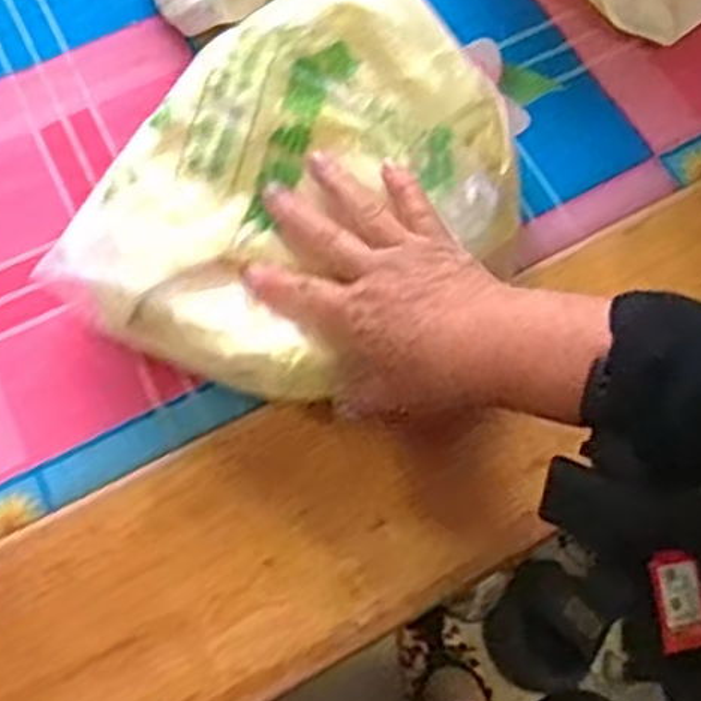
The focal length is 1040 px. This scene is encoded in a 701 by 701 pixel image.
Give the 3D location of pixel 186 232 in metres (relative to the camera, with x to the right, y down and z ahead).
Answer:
(-0.088, -0.063, 0.552)

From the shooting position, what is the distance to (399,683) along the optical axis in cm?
124.8

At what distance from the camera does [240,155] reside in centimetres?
55.4

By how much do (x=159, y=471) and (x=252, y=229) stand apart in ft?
0.450

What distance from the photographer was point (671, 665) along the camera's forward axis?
1.301 m

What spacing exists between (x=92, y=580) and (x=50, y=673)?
46 mm

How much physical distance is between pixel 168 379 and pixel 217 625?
0.132 m

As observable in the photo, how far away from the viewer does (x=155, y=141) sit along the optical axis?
564 mm

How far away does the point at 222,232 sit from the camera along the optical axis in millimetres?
555

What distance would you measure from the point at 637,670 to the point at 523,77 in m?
0.875

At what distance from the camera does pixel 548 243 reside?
0.635 m

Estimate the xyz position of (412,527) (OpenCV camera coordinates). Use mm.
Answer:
(33, 91, 571)

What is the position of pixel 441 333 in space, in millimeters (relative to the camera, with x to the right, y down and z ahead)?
(42, -9, 482)

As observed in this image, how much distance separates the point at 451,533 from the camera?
569mm

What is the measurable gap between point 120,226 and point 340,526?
0.649ft

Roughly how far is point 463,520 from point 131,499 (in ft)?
0.574

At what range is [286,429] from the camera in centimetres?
57.9

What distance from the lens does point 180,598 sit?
0.552m
